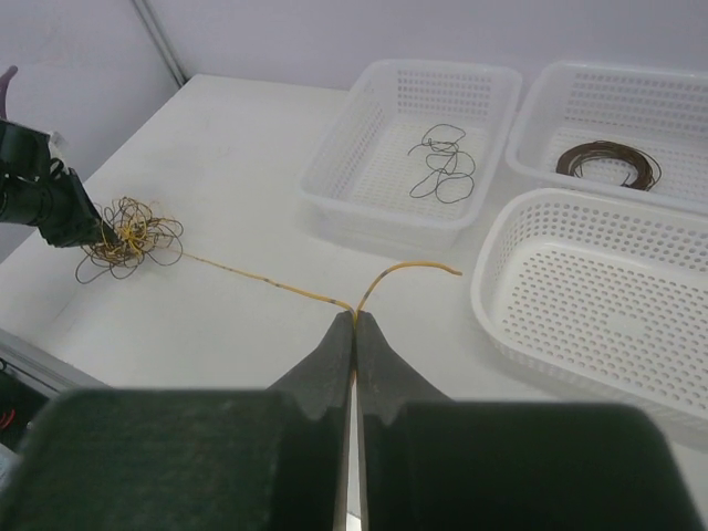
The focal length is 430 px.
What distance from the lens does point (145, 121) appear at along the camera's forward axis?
106.8 cm

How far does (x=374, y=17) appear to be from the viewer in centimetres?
76.9

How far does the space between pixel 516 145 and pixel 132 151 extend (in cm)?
79.0

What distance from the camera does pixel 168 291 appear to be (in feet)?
2.240

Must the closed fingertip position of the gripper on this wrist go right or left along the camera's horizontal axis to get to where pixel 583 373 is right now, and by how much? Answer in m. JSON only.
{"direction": "right", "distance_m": 0.222}

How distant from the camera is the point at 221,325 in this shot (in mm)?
632

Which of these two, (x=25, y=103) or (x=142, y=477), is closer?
(x=142, y=477)

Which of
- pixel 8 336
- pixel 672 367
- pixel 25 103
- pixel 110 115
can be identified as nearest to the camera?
pixel 672 367

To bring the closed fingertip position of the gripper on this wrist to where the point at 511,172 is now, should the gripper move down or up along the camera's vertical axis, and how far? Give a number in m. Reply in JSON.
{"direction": "up", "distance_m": 0.158}

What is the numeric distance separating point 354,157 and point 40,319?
577 mm

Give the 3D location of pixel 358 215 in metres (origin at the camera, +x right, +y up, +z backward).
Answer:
(0.005, 0.070, -0.577)

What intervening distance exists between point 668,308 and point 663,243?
80 millimetres

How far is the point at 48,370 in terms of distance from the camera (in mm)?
631

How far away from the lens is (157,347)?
0.625m

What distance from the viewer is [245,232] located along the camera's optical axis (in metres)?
0.734

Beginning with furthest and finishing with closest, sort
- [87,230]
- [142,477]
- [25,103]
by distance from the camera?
[25,103], [87,230], [142,477]

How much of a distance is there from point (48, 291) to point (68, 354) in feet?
0.475

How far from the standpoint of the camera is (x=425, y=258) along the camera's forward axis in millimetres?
647

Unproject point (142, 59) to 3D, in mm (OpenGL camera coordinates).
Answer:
(-503, 492, -1015)

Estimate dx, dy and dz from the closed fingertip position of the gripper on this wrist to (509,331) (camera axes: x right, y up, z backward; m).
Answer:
(0.196, -0.063, -0.393)

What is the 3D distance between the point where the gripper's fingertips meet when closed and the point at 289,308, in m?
0.495

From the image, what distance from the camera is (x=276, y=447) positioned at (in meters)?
0.031

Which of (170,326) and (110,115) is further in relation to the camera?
(110,115)

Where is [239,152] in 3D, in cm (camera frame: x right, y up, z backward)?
(-23.2, 23.2, -86.8)

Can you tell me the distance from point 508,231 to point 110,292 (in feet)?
2.033

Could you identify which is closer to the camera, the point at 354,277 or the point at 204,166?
the point at 354,277

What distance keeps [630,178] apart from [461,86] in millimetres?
309
